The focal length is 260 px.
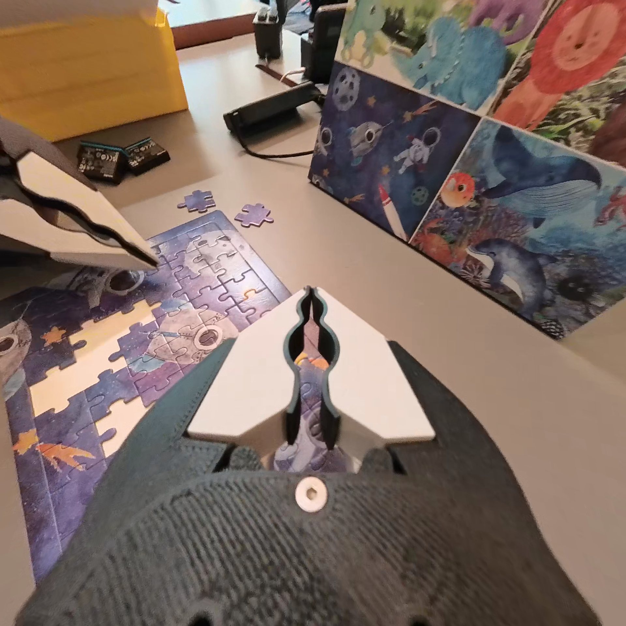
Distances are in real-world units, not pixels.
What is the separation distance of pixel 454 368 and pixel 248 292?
7.12 inches

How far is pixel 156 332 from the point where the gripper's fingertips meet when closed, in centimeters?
14.5

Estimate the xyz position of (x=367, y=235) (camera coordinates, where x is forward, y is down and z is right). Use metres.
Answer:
(0.276, -0.082, 0.057)

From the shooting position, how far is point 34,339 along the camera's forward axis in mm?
209

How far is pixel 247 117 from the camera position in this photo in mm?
336

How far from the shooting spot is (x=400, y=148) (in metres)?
0.237

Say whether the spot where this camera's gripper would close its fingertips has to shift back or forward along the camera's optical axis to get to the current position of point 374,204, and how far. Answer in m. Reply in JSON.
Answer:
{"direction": "forward", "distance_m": 0.122}

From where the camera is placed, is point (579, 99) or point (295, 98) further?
point (295, 98)

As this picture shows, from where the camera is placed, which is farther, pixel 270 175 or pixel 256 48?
pixel 256 48

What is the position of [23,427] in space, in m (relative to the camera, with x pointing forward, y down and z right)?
(0.177, 0.077, -0.194)

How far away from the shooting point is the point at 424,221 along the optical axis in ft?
0.812

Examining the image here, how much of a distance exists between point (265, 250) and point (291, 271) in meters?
0.038

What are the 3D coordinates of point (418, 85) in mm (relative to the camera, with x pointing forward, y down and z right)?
(210, -182, 84)

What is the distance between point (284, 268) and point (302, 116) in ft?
0.995

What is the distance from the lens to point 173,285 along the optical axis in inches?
9.37

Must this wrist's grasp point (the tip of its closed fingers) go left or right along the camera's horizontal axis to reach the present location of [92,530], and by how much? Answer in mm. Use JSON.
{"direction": "left", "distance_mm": 40}

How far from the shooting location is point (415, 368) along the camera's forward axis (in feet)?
0.273

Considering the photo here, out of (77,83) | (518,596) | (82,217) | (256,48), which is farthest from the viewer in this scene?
(256,48)

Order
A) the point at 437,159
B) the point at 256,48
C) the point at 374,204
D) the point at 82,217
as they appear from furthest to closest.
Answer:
the point at 256,48 > the point at 374,204 > the point at 437,159 > the point at 82,217

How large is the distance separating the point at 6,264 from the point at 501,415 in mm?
441

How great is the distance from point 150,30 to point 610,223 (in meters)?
0.502

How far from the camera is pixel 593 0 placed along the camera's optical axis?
143 mm

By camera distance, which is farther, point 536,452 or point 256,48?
point 256,48

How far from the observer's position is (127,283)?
23.8 centimetres

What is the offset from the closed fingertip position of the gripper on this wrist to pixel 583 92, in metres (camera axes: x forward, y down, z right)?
(0.005, -0.118, 0.162)

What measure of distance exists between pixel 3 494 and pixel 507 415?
0.327 m

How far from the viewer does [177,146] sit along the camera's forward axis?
35.4 cm
